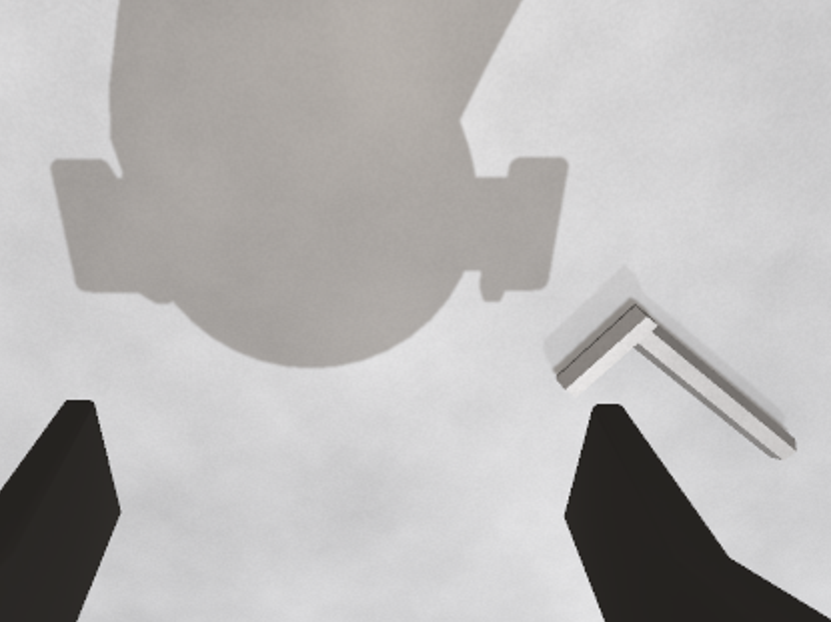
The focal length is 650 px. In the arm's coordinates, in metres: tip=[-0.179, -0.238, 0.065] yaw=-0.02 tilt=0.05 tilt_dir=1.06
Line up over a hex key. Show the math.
Hex key: pixel (681, 373)
Going straight down, the gripper lands at: (338, 292)
Offset right in the image ≈ 0.085 m
Offset up in the image ≈ -0.018 m
Image right, in the arm's axes = (cos(yaw), sin(yaw)) = (cos(-0.02), sin(-0.02)) = (1.000, -0.020)
Image up, in the arm's axes = (-sin(yaw), cos(yaw)) = (0.020, 1.000)
Move = offset right * image right + offset up * image up = 0.085 * (1.000, -0.020) + (-0.018) * (0.020, 1.000) = (0.085, -0.020) m
Goal = tip + move = (-0.179, -0.238) + (0.085, -0.020) = (-0.094, -0.258) m
Length of the move = sqrt(0.085^2 + (-0.020)^2) = 0.087 m
Already lined up (within 0.02 m)? 0.087 >= 0.02, so no
